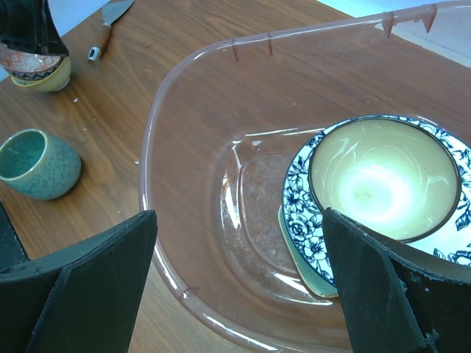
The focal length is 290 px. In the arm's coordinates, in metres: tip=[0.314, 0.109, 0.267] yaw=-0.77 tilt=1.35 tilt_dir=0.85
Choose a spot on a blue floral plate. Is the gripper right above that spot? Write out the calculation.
Blue floral plate: pixel (302, 212)
Spot straight below the gripper: (277, 282)
Error right in the image ~ 0.037 m
Error up in the image ~ 0.064 m
Image right, in the arm's axes = (cos(yaw), sin(yaw)) = (cos(-0.77), sin(-0.77)) = (0.718, -0.696)
Image up, in the arm's axes = (-sin(yaw), cos(yaw)) = (0.696, 0.718)
Move = error right * image right + error up * image up = 0.037 * (0.718, -0.696) + 0.064 * (0.696, 0.718) = (0.071, 0.020) m
Target = tip + move = (0.314, 0.109) + (0.071, 0.020) = (0.385, 0.129) m
Length of the move = sqrt(0.071**2 + 0.020**2) = 0.074 m
Lined up (within 0.02 m)? 0.074 >= 0.02, so no
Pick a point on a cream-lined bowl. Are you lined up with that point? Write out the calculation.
Cream-lined bowl: pixel (381, 170)
Spot straight below the gripper: (277, 282)
Error right in the image ~ 0.124 m
Error up in the image ~ 0.098 m
Image right, in the arm's axes = (cos(yaw), sin(yaw)) = (cos(-0.77), sin(-0.77)) = (0.718, -0.696)
Image up, in the arm's axes = (-sin(yaw), cos(yaw)) = (0.696, 0.718)
Move = error right * image right + error up * image up = 0.124 * (0.718, -0.696) + 0.098 * (0.696, 0.718) = (0.157, -0.016) m
Target = tip + move = (0.314, 0.109) + (0.157, -0.016) = (0.471, 0.093) m
Length of the move = sqrt(0.157**2 + (-0.016)**2) = 0.158 m
Lined up (within 0.02 m)? 0.158 >= 0.02, so no
